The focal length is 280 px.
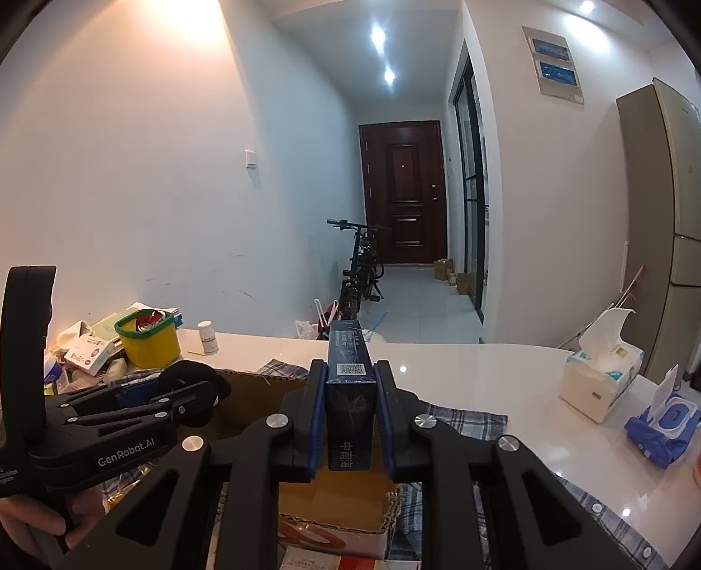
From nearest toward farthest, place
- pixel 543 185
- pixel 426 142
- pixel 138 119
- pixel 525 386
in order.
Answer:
pixel 525 386 < pixel 138 119 < pixel 543 185 < pixel 426 142

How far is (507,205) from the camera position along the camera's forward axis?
124.6cm

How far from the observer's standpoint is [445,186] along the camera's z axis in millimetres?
3693

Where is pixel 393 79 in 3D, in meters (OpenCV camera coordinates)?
(0.508, -2.371, 2.545)

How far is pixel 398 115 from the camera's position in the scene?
3.506 metres

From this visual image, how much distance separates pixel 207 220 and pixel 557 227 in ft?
5.634

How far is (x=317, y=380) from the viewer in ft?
0.311

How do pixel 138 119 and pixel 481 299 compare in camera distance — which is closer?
pixel 138 119

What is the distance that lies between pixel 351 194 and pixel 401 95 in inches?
62.58

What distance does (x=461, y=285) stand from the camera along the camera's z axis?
287.8cm

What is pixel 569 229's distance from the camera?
3.847 feet

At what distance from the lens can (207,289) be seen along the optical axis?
1002 millimetres

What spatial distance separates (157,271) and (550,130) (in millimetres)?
1918

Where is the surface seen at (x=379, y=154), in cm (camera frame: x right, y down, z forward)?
(42.4, -192.8, 378.6)

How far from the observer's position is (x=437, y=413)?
30.2 cm

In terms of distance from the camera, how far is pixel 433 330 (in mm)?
2128

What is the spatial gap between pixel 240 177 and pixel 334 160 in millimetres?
1641

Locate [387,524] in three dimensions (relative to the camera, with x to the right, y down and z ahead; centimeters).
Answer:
(2.0, 12.3, 10.3)

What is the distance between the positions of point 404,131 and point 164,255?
3.805m

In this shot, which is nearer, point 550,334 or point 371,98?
point 550,334

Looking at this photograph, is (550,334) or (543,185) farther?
(550,334)

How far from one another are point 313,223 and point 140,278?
1.529m

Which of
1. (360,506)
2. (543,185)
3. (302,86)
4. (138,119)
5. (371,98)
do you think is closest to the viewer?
(360,506)
